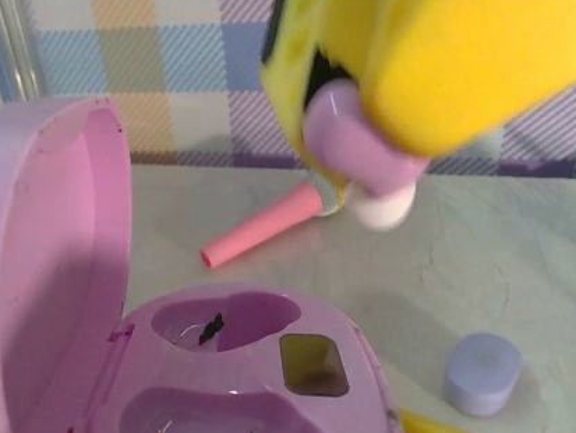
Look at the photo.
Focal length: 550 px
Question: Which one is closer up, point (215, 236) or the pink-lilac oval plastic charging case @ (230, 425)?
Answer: The pink-lilac oval plastic charging case @ (230, 425).

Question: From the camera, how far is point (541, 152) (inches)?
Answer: 28.0 inches.

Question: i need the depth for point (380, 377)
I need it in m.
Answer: 0.078 metres.

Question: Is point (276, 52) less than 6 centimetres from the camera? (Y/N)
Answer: N.

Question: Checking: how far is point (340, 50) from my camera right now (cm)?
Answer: 10.2 centimetres.

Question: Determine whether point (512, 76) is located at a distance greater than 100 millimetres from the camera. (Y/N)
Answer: N.

